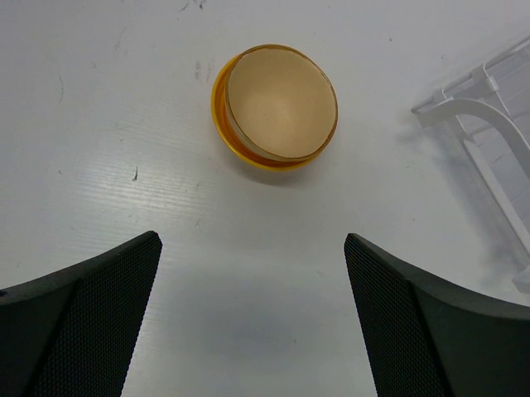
Do I correct left or right to get aligned with the orange-yellow bowl seen at (x=281, y=107)? right
What's the forward offset of the orange-yellow bowl seen at (x=281, y=107) from the fingertips along the tool axis? 22.1 centimetres
